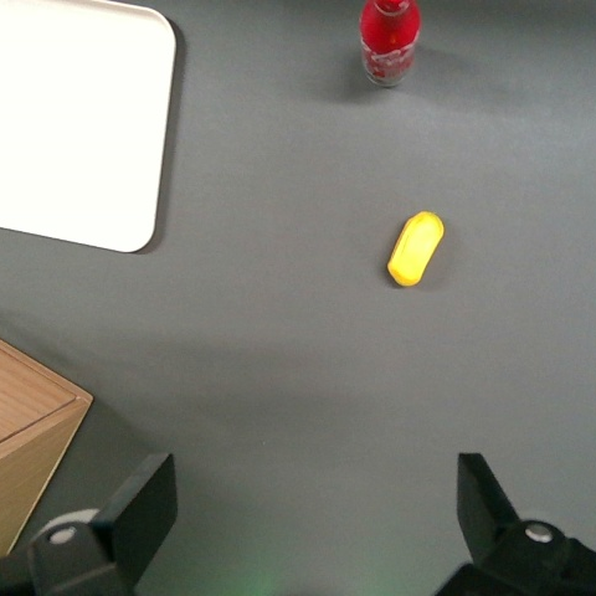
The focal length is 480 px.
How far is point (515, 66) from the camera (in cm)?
50.4
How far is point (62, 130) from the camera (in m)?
0.543
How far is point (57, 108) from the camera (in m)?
0.539
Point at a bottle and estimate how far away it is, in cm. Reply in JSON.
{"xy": [389, 21], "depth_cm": 36.4}
